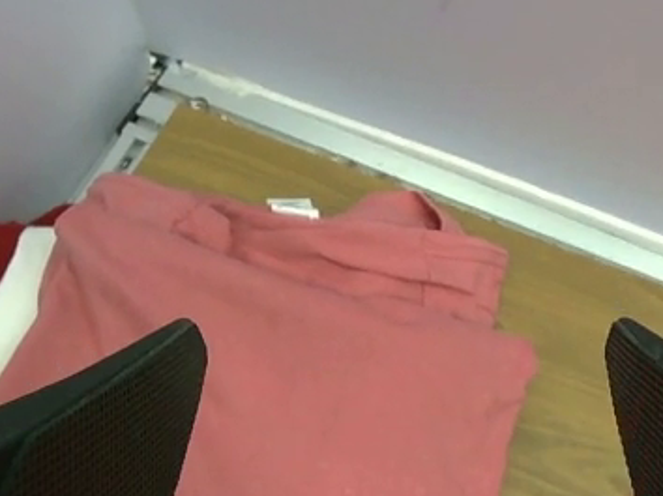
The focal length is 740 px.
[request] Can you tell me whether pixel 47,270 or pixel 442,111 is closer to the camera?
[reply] Pixel 47,270
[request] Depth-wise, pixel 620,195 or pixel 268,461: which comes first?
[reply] Pixel 268,461
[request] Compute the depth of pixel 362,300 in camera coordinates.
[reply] About 38.3 cm
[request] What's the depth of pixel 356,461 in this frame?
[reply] About 35.3 cm
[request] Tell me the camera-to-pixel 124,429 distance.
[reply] About 11.8 cm
